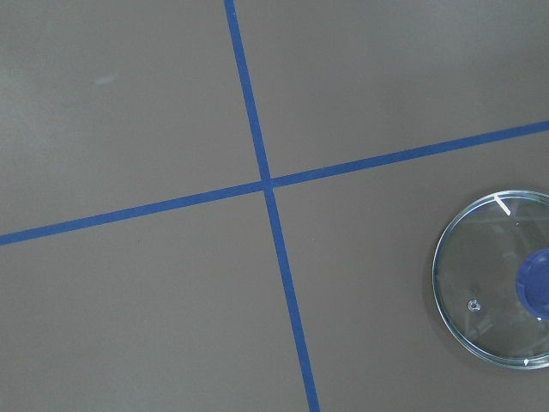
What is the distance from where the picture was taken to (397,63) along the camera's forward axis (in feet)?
1.359

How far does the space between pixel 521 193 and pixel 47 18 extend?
0.522 metres

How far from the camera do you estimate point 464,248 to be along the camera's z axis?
0.397m

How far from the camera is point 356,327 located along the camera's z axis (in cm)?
39.7

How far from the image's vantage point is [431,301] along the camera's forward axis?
398 mm

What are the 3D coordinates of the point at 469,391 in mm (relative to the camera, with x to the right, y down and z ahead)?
(193, 182, 392)

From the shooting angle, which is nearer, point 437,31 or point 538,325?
point 538,325

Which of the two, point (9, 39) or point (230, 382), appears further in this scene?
point (9, 39)

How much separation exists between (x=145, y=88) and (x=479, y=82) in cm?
34.8

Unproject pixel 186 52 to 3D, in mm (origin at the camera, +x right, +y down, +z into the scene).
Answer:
(-92, -162, 417)

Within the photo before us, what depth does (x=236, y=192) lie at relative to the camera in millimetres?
407

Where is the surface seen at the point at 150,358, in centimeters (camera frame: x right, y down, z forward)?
(-12.4, 15.0, 39.7)

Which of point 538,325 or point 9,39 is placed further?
point 9,39

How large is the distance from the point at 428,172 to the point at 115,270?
33.4cm

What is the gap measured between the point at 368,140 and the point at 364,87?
2.17 inches

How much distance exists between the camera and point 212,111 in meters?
0.413

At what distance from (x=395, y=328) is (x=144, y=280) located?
0.256 metres

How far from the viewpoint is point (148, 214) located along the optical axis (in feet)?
1.334

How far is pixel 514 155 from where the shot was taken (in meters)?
0.407

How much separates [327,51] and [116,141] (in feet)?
0.781

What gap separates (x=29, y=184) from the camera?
410mm
